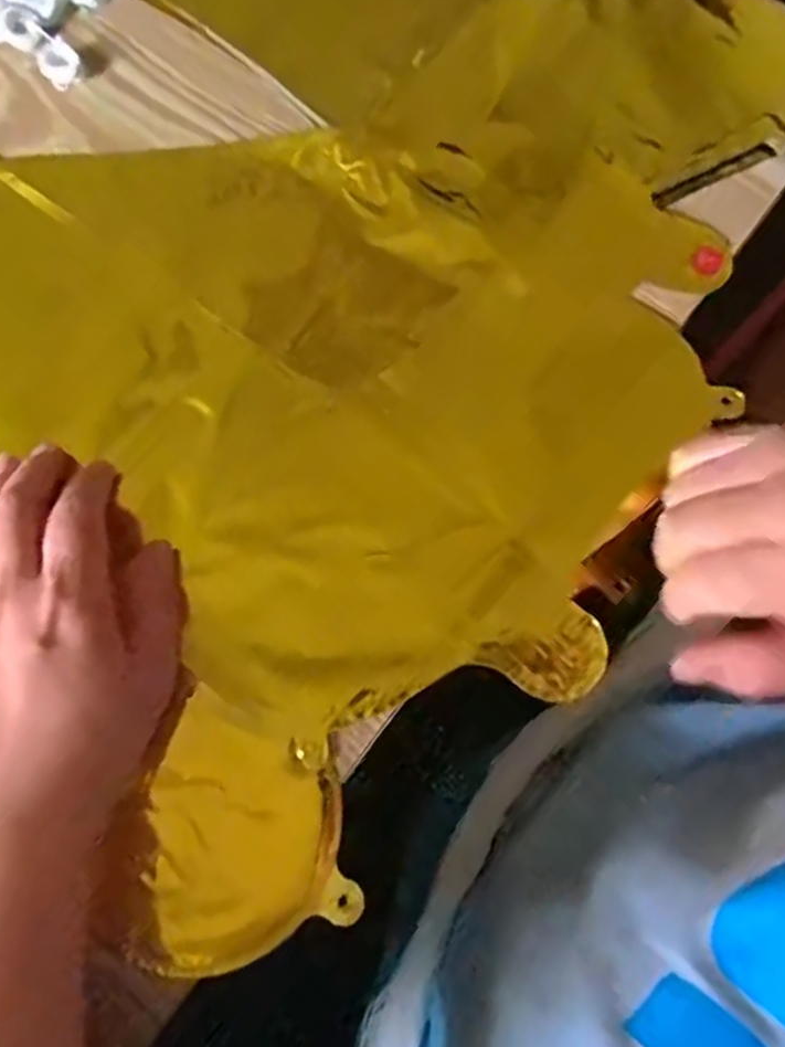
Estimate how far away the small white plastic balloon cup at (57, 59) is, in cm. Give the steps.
Endpoints: (41, 44), (77, 80)
Real size ≈ 2.6 cm
Size in pixels = √((77 − 41)² + (80 − 44)²) = 51 px
Focal length ≈ 800 px
Depth = focal length × real size ÷ size in pixels = 800 × 2.6 ÷ 51 = 40.8 cm
